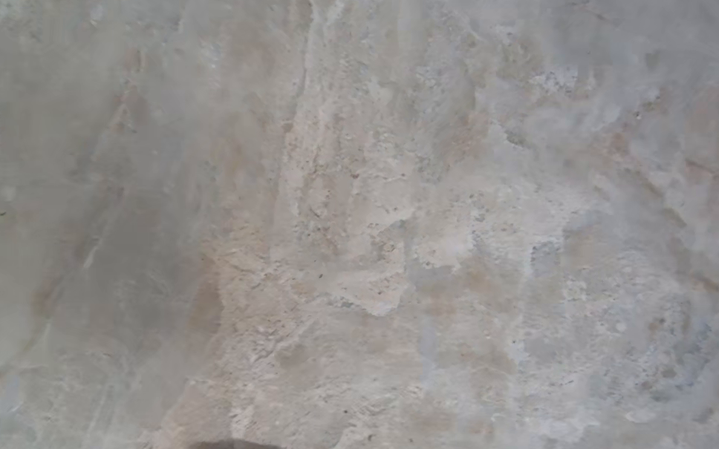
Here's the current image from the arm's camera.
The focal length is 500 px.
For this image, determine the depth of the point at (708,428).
roughly 30.9 cm
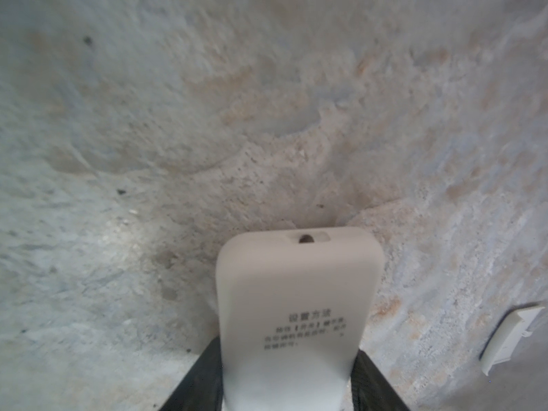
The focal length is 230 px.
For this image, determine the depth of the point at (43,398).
roughly 8.3 cm
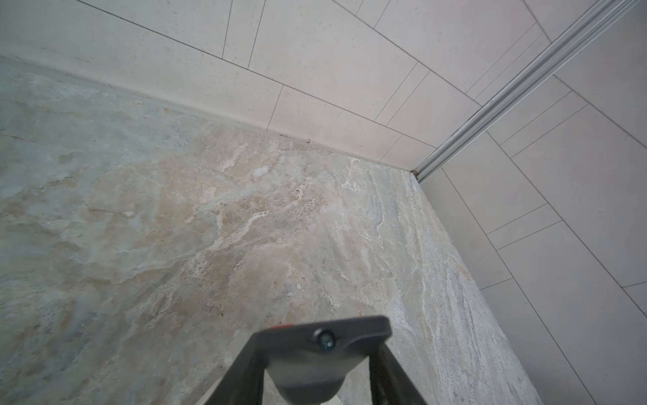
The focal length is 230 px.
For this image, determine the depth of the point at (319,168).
roughly 42.6 cm
